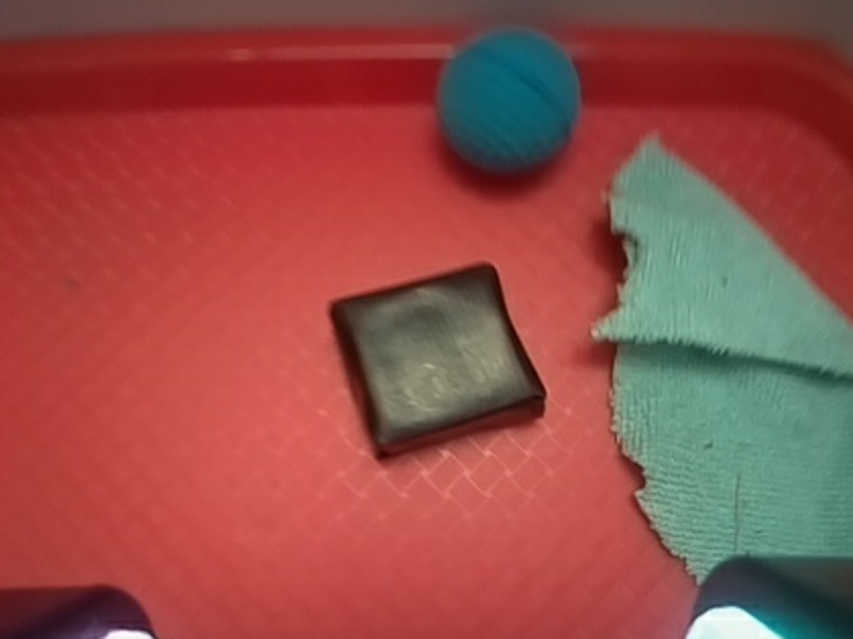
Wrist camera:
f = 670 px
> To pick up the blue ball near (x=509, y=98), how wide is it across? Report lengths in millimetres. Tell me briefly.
Width-wise, the blue ball near (x=509, y=98) comes in at 42 mm.
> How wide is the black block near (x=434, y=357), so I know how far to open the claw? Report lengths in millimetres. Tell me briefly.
The width of the black block near (x=434, y=357) is 45 mm.
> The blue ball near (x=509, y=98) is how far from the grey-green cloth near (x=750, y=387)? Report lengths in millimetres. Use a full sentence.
The estimated distance from the blue ball near (x=509, y=98) to the grey-green cloth near (x=750, y=387) is 108 mm.
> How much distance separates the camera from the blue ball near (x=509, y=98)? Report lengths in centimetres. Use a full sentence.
The z-distance from the camera to the blue ball near (x=509, y=98) is 19.1 cm.
